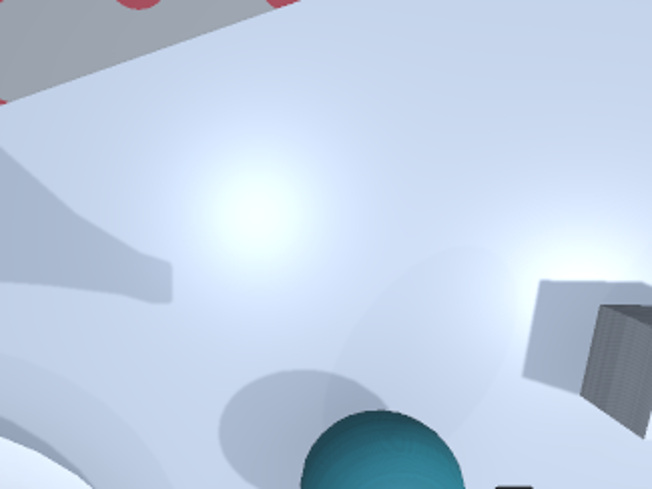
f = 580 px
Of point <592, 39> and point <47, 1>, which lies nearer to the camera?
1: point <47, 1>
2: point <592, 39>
1: point <47, 1>
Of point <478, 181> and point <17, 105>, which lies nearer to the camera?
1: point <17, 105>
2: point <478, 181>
1: point <17, 105>
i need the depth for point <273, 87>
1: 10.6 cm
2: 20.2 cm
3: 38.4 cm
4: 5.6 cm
2: 20.2 cm
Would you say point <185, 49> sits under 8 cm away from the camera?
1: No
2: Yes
1: No
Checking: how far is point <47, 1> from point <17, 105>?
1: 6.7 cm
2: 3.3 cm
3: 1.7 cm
2: 3.3 cm
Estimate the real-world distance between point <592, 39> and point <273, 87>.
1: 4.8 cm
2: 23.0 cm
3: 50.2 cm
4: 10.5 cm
4: 10.5 cm
